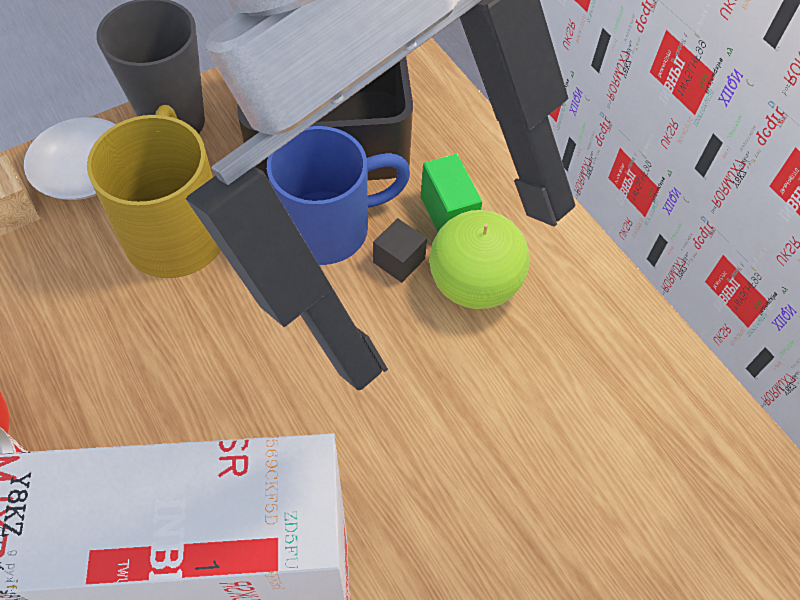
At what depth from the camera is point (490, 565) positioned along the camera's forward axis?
53.5 centimetres

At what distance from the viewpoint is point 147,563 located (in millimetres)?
340

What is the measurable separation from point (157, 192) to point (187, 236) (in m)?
0.087

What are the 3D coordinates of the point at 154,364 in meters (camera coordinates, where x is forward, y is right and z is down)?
(0.602, -0.182, 0.048)

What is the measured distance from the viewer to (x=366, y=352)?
0.328 m

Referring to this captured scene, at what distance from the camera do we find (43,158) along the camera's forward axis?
2.243 feet

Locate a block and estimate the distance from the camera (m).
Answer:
(447, 190), 0.632 m

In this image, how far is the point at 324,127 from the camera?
61.6 cm

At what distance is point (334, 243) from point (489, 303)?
0.422ft

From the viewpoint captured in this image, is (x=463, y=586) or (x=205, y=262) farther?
(x=205, y=262)

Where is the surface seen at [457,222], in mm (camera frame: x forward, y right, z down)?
(596, 42, -57)

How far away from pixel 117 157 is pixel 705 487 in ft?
1.609

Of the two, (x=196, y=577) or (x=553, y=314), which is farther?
(x=553, y=314)

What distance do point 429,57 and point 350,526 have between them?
44.8 centimetres

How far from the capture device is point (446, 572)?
532 mm

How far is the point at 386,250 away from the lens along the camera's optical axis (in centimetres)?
62.2

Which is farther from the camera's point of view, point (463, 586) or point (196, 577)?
point (463, 586)

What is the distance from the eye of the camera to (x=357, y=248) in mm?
654

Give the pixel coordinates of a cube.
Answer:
(399, 250)
